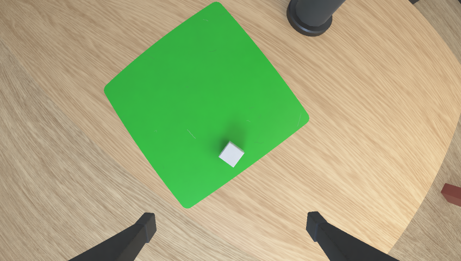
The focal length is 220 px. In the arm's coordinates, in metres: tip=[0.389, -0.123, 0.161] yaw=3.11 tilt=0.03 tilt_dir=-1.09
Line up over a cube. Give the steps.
Cube: pixel (231, 154)
Where the gripper would land: (232, 163)
Gap right in the image: about -0.002 m
Gap up in the image: about 0.016 m
Image right, in the arm's axes = (cos(yaw), sin(yaw)) = (cos(3.11), sin(3.11)) = (-1.000, 0.032)
Image up, in the arm's axes = (-sin(yaw), cos(yaw)) = (-0.032, -1.000)
Move = gap right * image right + gap up * image up = -0.002 * (-1.000, 0.032) + 0.016 * (-0.032, -1.000) = (0.001, -0.016) m
Goal = tip + move = (0.389, -0.123) + (0.001, -0.016) = (0.390, -0.139) m
Length of the move = sqrt(0.001^2 + (-0.016)^2) = 0.016 m
Lined up to begin with (within 0.02 m)? 0.016 < 0.02, so yes
